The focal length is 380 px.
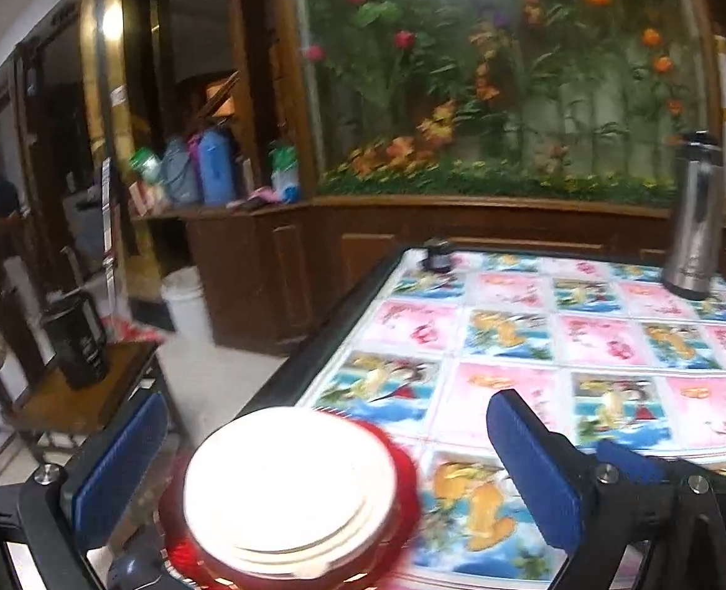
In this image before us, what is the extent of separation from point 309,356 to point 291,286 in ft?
4.075

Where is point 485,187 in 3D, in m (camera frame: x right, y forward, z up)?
(0.487, 1.414, 0.416)

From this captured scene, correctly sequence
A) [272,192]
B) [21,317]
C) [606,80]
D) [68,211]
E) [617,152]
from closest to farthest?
[21,317]
[606,80]
[617,152]
[272,192]
[68,211]

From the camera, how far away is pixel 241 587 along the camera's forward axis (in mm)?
192

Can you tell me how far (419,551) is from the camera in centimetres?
24.7

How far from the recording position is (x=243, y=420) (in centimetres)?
29.6

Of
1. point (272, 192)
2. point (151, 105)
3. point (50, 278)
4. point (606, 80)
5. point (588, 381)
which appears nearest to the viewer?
point (588, 381)

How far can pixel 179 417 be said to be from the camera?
46.97 inches

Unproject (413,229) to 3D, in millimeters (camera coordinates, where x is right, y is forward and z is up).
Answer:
(202, 1507, 256)

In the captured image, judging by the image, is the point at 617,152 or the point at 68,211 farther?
the point at 68,211

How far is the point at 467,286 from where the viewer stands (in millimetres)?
671

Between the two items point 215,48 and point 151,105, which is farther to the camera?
point 215,48

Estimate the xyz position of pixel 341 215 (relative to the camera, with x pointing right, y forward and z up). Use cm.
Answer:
(-8.9, 158.0, 33.3)

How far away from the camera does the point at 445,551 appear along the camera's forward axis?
0.802 ft

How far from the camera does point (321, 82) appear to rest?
1433 millimetres

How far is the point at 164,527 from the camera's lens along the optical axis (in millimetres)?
221

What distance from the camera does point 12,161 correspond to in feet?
7.870

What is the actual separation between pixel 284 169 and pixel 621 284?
52.73 inches

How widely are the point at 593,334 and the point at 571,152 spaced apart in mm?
1085

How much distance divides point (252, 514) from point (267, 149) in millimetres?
1639

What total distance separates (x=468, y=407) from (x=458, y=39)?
4.419 feet

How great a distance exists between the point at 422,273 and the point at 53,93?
3945mm

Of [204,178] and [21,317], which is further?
[204,178]
